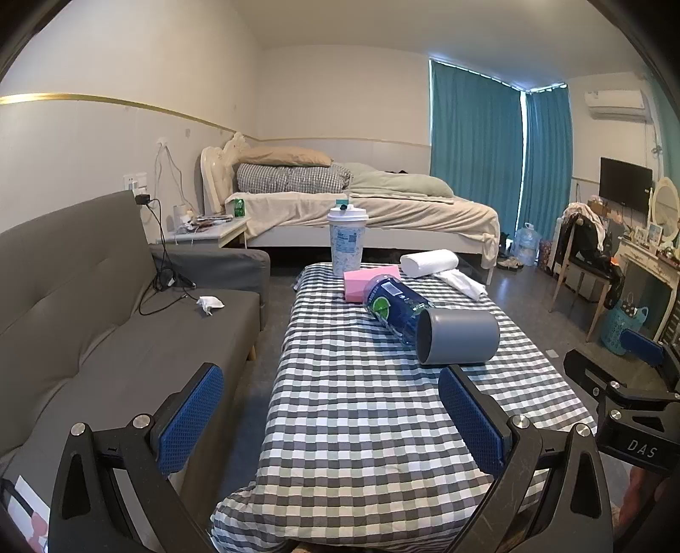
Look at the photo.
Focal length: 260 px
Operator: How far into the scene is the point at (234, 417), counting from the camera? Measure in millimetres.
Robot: Depth: 771 millimetres.
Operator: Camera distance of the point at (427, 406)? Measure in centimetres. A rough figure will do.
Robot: It's roughly 25 centimetres from the lens.
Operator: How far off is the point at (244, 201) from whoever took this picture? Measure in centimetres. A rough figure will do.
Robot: About 147 centimetres.
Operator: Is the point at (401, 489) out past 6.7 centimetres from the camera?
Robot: yes
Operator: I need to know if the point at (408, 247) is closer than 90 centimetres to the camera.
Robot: no
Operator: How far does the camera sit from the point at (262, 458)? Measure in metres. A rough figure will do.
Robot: It's 0.19 metres away.
